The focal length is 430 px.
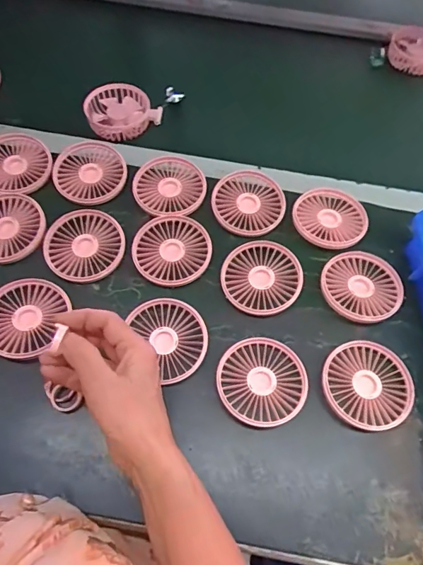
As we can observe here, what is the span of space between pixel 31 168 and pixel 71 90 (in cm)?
67.2

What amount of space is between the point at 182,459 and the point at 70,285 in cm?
24.5

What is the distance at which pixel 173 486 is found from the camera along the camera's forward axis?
1.016ft

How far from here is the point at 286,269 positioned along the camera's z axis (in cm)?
48.3

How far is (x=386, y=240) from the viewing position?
1.727 feet

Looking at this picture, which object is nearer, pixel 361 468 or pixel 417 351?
pixel 361 468

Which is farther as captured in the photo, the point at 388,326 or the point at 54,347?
the point at 388,326

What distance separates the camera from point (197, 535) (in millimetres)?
303

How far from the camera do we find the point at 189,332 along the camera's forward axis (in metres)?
0.45

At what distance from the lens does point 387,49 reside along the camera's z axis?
27.45 inches

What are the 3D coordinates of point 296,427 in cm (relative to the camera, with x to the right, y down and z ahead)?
(8.2, 14.1, 42.1)

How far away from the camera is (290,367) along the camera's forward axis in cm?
43.9

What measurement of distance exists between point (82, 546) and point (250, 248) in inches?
12.99

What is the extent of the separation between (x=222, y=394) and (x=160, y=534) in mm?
141

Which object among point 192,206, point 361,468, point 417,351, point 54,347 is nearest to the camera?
point 54,347

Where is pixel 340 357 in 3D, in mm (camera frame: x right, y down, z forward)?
(133, 78, 446)

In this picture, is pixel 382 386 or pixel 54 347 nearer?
pixel 54 347

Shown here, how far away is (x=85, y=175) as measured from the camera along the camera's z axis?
53.8 centimetres

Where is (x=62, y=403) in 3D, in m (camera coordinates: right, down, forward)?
(-0.145, 0.118, 0.421)

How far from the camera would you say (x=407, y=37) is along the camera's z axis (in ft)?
2.30

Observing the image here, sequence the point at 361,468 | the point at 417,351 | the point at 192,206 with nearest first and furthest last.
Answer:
the point at 361,468 → the point at 417,351 → the point at 192,206

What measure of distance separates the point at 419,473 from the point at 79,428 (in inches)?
17.03

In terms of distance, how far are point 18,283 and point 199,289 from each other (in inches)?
7.67
